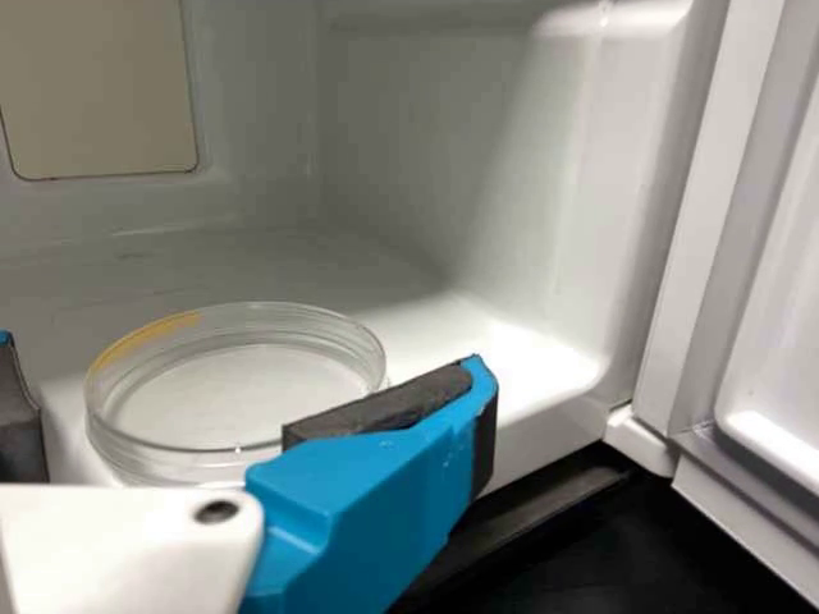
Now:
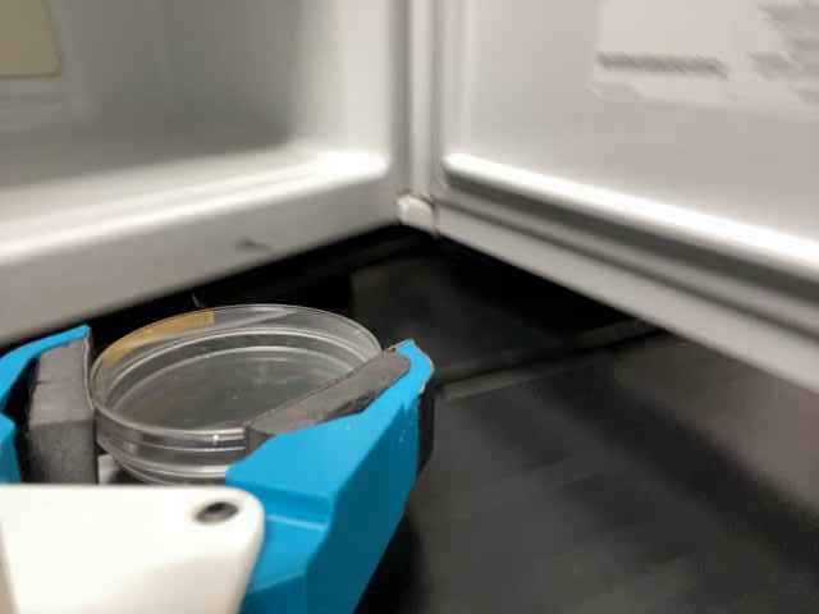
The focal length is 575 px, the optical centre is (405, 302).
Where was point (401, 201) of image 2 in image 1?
[612, 419]
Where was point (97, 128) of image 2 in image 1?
[229, 236]
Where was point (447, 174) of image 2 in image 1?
[717, 431]
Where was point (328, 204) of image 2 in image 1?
[514, 436]
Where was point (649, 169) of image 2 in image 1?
out of view
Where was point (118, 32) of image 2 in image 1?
[267, 124]
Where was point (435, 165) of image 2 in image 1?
[690, 400]
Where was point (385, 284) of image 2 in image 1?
[577, 542]
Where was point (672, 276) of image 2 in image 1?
out of view
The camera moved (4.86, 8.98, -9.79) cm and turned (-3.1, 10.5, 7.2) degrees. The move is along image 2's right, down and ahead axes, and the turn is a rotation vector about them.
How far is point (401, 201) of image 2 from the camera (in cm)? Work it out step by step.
In image 1: (612, 419)
Lens distortion: small
With the camera's turn undone = (612, 419) rotated by (3.1, -10.5, -7.2) degrees = (508, 363)
Disparity in y = 363 - 201 = 162 px
Pixels from centre = 363 - 302 = 61 px
Depth = (focal length * move down - pixels from centre * move ahead) / disparity = (575 * 8.98 - 61 * (-9.79)) / 162 = (5163.5 - (-597.19)) / 162 = 5760.69 / 162 = 35.6 cm
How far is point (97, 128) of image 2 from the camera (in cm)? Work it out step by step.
In image 1: (229, 236)
Lens distortion: small
With the camera's turn undone = (229, 236) rotated by (3.1, -10.5, -7.2) degrees = (94, 229)
Disparity in y = 229 - 128 = 101 px
Pixels from centre = 229 - 302 = -73 px
Depth = (focal length * move down - pixels from centre * move ahead) / disparity = (575 * 8.98 - (-73) * (-9.79)) / 101 = (5163.5 - 714.67) / 101 = 4448.83 / 101 = 44.0 cm
